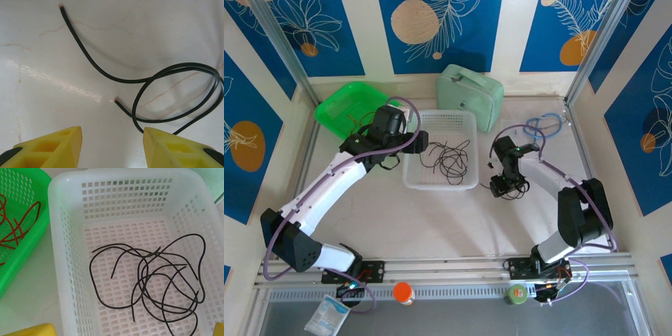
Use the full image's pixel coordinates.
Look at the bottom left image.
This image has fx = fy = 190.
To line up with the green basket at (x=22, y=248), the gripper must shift left.
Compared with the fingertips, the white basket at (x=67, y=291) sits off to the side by 3.1 inches left.
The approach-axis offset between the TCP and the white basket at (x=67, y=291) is 4.9 inches.
